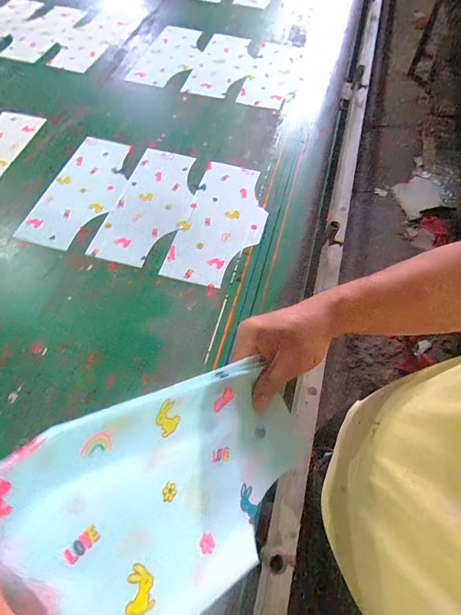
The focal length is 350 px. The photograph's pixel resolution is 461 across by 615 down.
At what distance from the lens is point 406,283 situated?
0.378m

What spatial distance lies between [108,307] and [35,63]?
2.824 ft

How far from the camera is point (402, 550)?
27.2cm

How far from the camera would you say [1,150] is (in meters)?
0.812

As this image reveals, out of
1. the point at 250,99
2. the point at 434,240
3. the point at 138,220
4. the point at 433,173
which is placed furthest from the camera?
the point at 433,173

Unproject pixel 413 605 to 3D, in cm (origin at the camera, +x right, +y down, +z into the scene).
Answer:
(12.9, 21.0, 24.8)

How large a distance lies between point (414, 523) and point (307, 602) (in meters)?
0.293

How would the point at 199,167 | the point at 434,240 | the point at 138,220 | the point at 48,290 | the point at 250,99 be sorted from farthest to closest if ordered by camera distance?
the point at 434,240 > the point at 250,99 > the point at 199,167 > the point at 138,220 > the point at 48,290

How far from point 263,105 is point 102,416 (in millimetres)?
901

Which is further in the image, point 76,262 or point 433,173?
point 433,173

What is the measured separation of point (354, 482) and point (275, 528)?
170 millimetres

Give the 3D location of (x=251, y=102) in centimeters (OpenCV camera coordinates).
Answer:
(5.4, -53.1, 91.4)

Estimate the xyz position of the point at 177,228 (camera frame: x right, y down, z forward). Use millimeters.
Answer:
(-104, -156, 691)

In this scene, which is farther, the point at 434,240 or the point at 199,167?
the point at 434,240

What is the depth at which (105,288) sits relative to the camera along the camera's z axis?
630 millimetres

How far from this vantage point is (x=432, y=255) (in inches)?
15.50

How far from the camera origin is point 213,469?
0.299 m

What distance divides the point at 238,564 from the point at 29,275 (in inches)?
23.01

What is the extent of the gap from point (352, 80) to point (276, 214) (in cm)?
55.6

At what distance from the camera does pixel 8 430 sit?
1.671ft

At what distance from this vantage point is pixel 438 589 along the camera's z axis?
0.237 metres

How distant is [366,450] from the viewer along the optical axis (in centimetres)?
35.7

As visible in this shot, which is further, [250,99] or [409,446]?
[250,99]
